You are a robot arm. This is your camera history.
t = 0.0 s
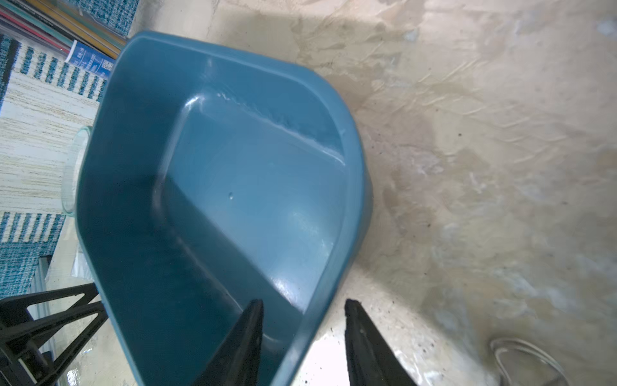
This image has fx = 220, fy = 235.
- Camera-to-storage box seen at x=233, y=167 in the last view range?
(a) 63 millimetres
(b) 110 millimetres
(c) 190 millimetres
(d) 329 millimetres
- c
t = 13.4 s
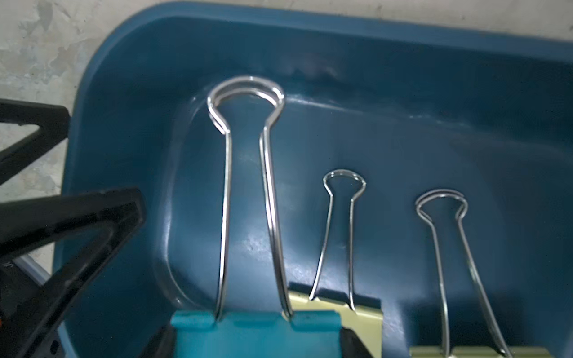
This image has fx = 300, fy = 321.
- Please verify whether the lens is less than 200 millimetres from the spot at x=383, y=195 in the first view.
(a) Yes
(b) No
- a
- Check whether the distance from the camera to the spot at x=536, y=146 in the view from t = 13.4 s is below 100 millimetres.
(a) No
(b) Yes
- a
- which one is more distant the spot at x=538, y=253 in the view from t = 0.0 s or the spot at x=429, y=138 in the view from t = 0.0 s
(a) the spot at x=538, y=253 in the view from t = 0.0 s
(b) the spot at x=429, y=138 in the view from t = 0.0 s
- b
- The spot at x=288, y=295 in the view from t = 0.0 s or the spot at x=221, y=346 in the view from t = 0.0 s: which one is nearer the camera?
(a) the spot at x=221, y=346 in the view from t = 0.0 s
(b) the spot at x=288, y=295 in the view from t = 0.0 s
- a
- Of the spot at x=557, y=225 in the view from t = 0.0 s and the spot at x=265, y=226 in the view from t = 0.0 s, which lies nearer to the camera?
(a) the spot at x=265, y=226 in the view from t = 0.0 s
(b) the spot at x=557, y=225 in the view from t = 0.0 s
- b
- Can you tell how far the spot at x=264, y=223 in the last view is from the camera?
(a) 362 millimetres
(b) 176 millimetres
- b
